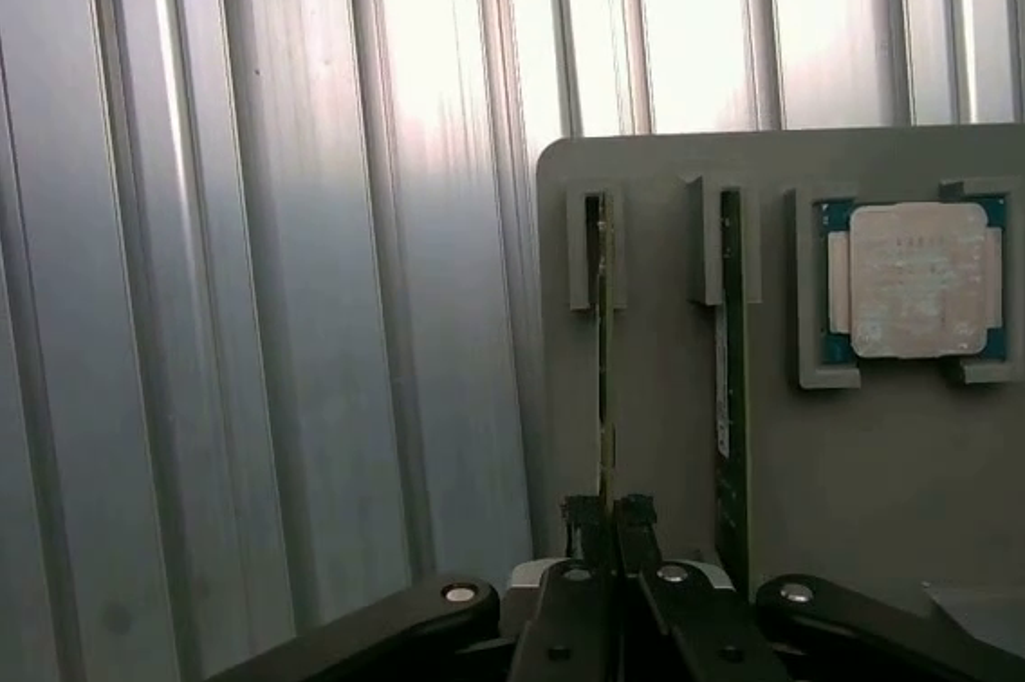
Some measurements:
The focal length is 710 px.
Query: How far should the jaws open to grab the square silver processor at [921, 260]?
Result: 0.039 m.
Query: Work out how far the square silver processor at [921, 260] is from the camera's viewpoint.
Result: 0.195 m.
